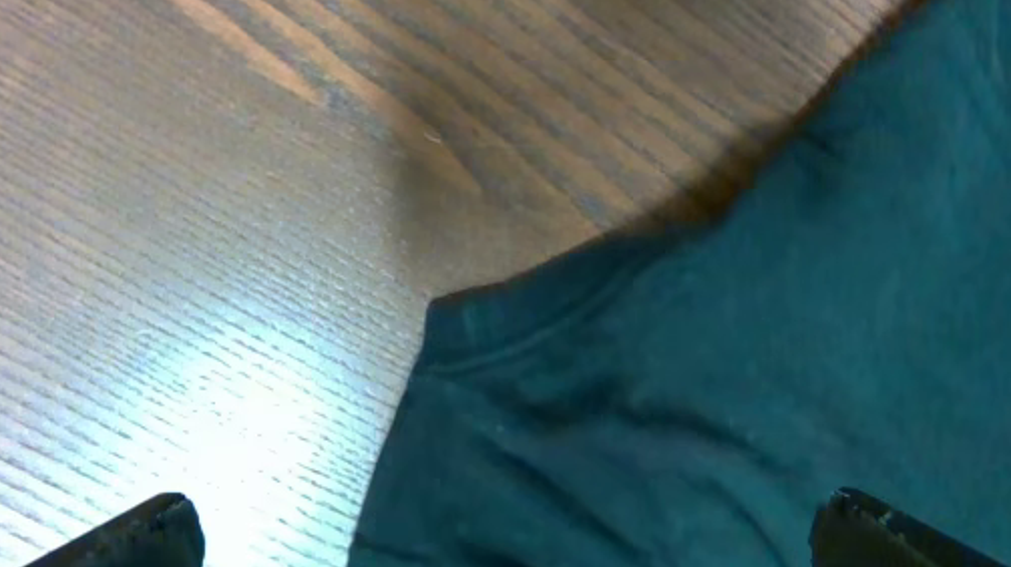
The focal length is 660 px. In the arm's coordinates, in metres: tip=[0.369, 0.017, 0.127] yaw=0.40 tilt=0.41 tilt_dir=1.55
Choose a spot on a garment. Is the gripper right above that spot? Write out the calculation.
Garment: pixel (877, 340)
Where the gripper would land: (438, 357)
Error right in the image ~ 0.171 m
Error up in the image ~ 0.003 m
Image right, in the arm's axes = (cos(yaw), sin(yaw)) = (cos(0.40), sin(0.40)) = (0.921, 0.389)
Image up, in the arm's axes = (-sin(yaw), cos(yaw)) = (-0.389, 0.921)
Move = error right * image right + error up * image up = 0.171 * (0.921, 0.389) + 0.003 * (-0.389, 0.921) = (0.156, 0.069) m
Goal = tip + move = (0.369, 0.017) + (0.156, 0.069) = (0.525, 0.086) m
Length of the move = sqrt(0.156**2 + 0.069**2) = 0.171 m
Lined up (within 0.02 m)? 0.171 >= 0.02, so no
